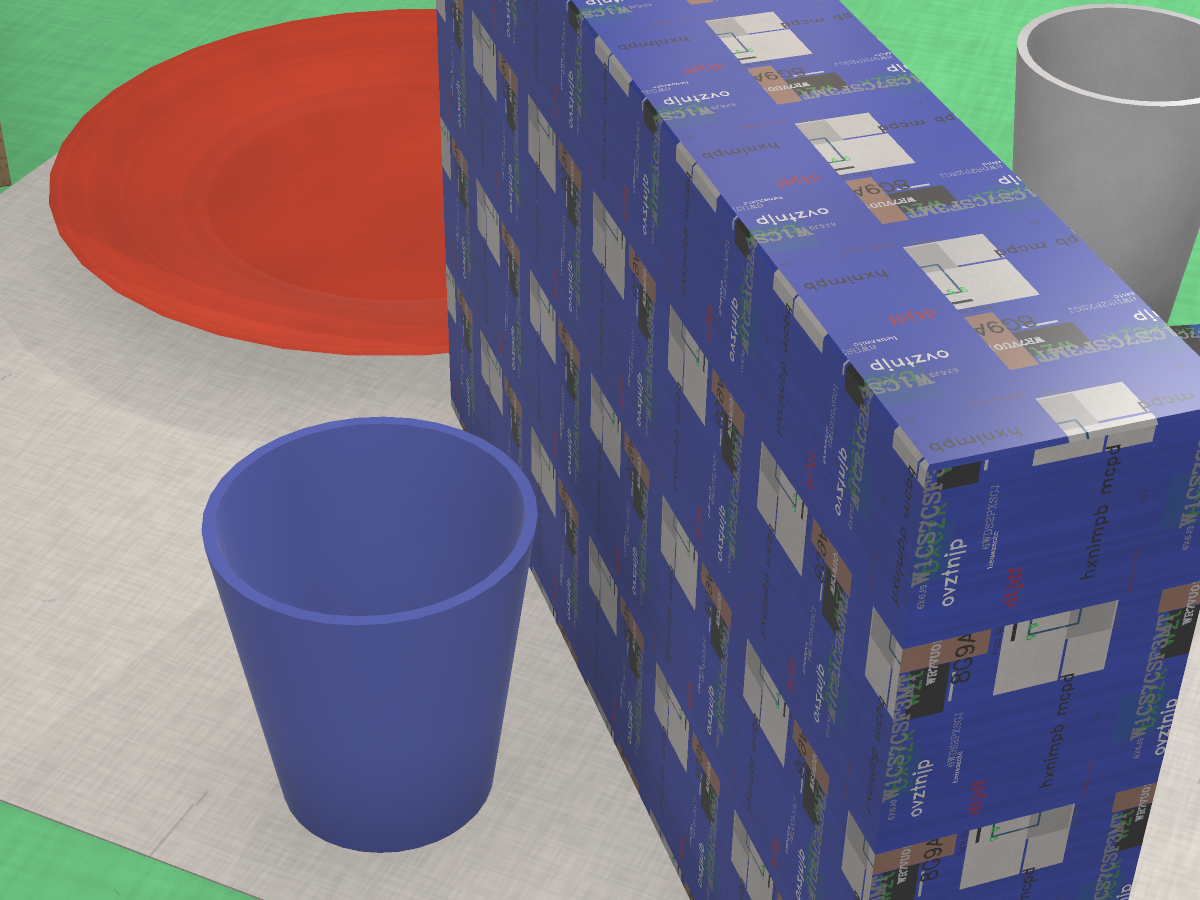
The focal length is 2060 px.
From the viewpoint of this photo, the cup at pixel x=376, y=686 is 47.0 cm away.
Straight-line distance, the cup at pixel x=376, y=686 to the spot at pixel x=479, y=162: 16.8 cm.
From the lens, the spot at pixel x=492, y=186 is about 56.1 cm away.
By my estimate, the spot at pixel x=71, y=313 is 71.1 cm from the camera.
With the spot at pixel x=614, y=270 set to zero depth, the spot at pixel x=593, y=627 sits at 7.8 cm.
